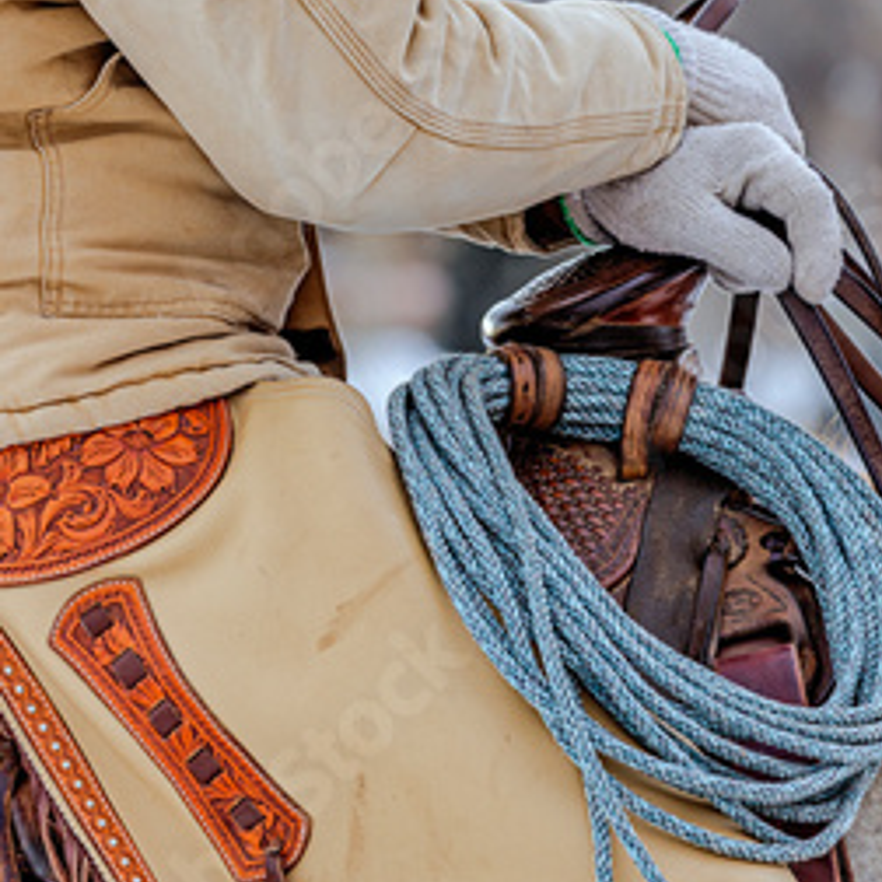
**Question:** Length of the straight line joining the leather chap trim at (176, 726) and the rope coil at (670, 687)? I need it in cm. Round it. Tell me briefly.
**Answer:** Looks like 24 centimeters.

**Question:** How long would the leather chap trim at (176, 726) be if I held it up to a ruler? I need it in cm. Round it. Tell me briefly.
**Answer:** It comes to about 16 centimeters.

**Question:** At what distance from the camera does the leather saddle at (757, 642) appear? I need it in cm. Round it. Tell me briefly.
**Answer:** It's about 140 centimeters away.

